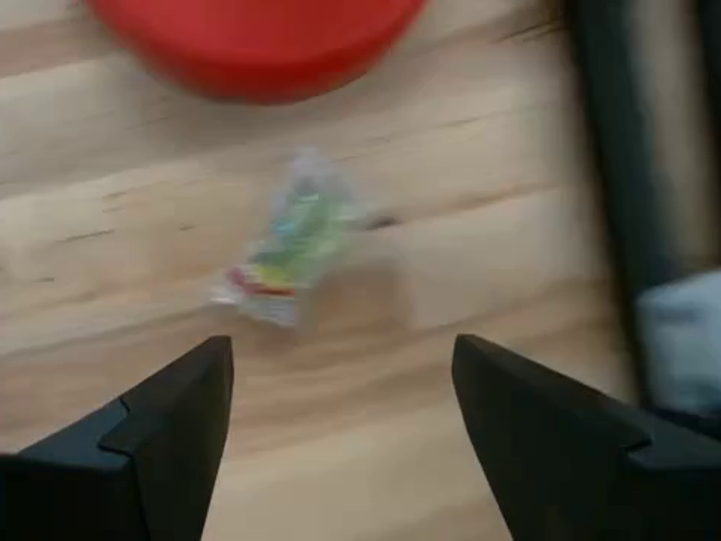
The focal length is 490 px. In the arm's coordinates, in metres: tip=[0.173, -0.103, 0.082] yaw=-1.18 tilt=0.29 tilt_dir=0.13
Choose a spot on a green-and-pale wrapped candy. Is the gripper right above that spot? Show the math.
Green-and-pale wrapped candy: at (292, 242)
Going straight down, the gripper lands at: (310, 300)
Error right in the image ~ -0.008 m
Error up in the image ~ 0.024 m
Image right, in the arm's axes = (cos(yaw), sin(yaw)) = (cos(-1.18), sin(-1.18)) = (0.381, -0.925)
Image up, in the arm's axes = (-sin(yaw), cos(yaw)) = (0.925, 0.381)
Move = error right * image right + error up * image up = -0.008 * (0.381, -0.925) + 0.024 * (0.925, 0.381) = (0.019, 0.017) m
Goal = tip + move = (0.173, -0.103) + (0.019, 0.017) = (0.192, -0.086) m
Length of the move = sqrt(0.019**2 + 0.017**2) = 0.025 m
Lined up (within 0.02 m)? 0.025 >= 0.02, so no
